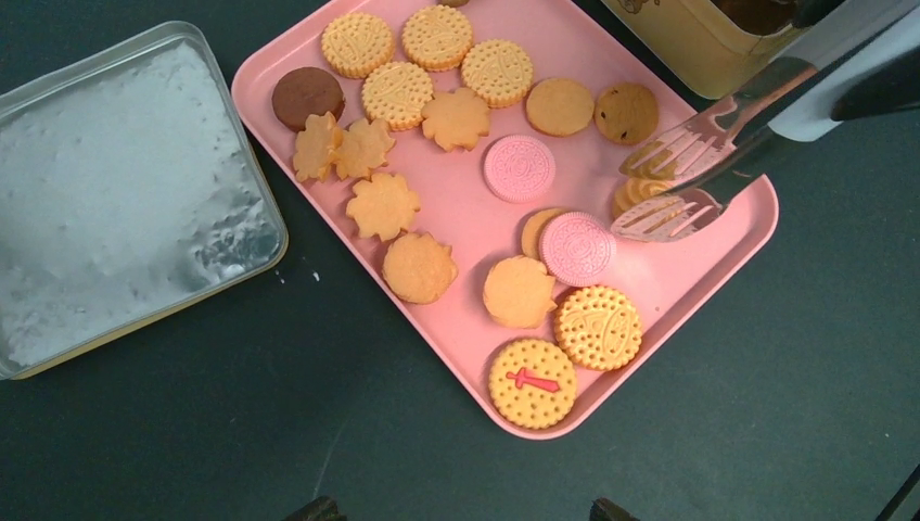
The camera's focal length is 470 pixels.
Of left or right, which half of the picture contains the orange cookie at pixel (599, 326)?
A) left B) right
B) right
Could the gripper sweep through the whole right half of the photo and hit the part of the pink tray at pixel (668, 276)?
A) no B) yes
B) yes
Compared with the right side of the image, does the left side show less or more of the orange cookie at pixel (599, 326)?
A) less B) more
A) less
